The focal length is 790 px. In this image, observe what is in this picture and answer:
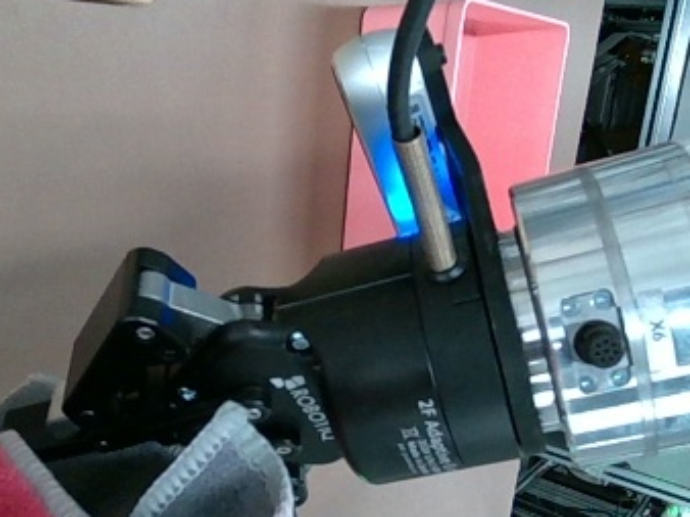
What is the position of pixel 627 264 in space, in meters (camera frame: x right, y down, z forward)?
(0.081, 0.002, 0.230)

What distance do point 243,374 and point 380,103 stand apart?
0.283ft

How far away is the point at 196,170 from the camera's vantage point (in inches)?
22.94

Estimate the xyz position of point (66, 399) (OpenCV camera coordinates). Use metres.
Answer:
(-0.082, 0.041, 0.226)

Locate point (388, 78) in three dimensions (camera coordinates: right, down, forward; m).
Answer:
(0.011, -0.046, 0.209)

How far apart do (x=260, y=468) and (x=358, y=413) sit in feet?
0.227

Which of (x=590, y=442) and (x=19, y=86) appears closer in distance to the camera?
(x=590, y=442)

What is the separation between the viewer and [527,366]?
0.237 meters

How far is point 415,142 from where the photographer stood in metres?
0.219

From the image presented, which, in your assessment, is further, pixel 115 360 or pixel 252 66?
pixel 252 66

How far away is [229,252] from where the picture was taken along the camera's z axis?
0.626 metres

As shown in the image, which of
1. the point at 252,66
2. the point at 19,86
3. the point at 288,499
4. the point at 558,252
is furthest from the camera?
the point at 252,66

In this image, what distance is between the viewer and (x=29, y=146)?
18.39 inches

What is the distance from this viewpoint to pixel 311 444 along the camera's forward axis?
0.809 feet

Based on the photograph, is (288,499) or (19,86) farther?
(19,86)

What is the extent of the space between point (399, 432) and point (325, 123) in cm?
47.8

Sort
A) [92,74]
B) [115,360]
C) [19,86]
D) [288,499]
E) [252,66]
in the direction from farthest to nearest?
[252,66]
[92,74]
[19,86]
[115,360]
[288,499]

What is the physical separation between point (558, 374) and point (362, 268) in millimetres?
70

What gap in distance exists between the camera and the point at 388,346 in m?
0.244

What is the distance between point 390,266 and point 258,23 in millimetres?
401

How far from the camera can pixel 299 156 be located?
674 mm

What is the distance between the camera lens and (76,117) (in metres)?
0.490

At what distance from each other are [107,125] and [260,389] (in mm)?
332
